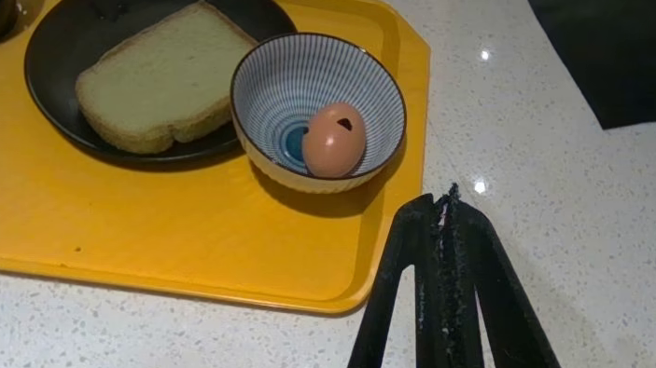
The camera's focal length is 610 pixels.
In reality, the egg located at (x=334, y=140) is 41 millimetres wide.
